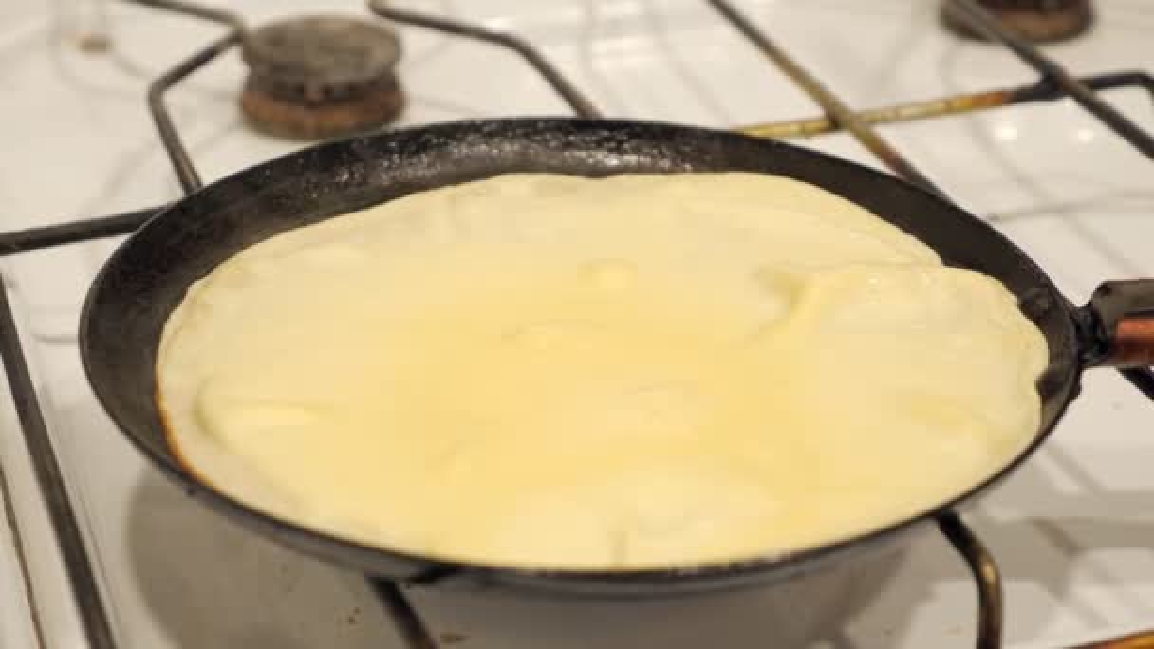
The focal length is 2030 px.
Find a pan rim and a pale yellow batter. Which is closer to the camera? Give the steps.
Pan rim: at (549, 574), depth: about 42.1 cm
Pale yellow batter: at (598, 370), depth: about 49.6 cm
Comparison: 42.1 < 49.6
Closer to the camera: pan rim
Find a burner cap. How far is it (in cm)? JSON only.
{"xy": [321, 76], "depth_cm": 71.2}
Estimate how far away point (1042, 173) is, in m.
0.717
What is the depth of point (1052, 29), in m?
0.808
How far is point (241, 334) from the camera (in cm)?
51.4
